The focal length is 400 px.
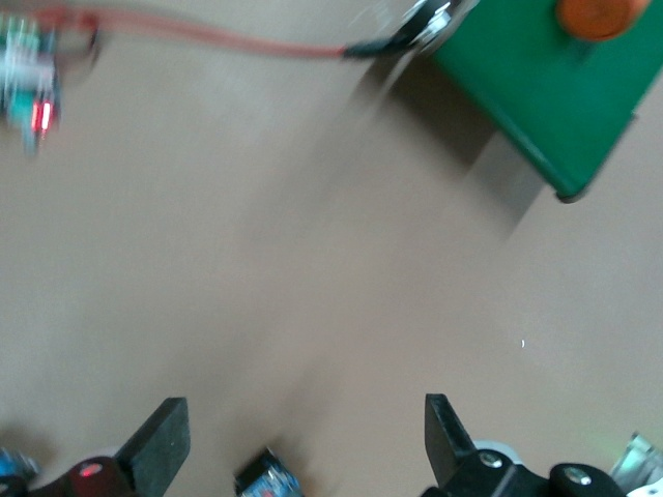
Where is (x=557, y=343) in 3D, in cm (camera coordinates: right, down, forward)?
(22.0, 8.9, 39.4)

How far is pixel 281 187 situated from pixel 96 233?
0.406 feet

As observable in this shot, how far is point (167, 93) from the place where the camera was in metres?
0.26

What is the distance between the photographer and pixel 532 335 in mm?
382

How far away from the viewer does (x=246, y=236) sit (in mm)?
286

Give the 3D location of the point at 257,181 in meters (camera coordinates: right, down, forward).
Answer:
(-0.055, -0.050, 0.284)

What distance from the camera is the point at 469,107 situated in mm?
330

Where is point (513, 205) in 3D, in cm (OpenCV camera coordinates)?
(15.9, -4.2, 35.6)

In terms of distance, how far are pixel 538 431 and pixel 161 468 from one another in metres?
0.39

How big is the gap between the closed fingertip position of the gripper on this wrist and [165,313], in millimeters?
154

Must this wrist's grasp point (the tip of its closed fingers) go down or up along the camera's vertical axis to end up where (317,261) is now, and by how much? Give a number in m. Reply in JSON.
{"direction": "up", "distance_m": 0.056}

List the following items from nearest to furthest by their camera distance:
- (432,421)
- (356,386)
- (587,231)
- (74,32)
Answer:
(432,421)
(74,32)
(356,386)
(587,231)

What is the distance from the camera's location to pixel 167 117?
26.1cm

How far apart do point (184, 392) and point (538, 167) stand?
30.1 cm

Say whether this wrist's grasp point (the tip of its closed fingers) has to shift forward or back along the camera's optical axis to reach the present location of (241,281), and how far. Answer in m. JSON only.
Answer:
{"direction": "forward", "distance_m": 0.124}

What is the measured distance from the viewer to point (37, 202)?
9.57 inches

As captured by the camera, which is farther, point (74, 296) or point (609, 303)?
point (609, 303)

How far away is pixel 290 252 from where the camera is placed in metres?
0.30

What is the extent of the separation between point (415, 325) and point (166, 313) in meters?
0.20

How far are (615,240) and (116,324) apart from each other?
456mm

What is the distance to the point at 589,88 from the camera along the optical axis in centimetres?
28.1

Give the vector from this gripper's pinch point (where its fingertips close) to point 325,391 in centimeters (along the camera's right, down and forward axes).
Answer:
(0.3, 4.8, 15.5)

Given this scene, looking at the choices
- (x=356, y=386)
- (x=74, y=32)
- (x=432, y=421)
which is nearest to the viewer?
(x=432, y=421)

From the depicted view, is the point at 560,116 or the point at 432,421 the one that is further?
the point at 560,116

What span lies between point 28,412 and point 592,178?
41.6 cm

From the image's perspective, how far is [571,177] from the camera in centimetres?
28.7

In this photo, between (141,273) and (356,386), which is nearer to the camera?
(141,273)
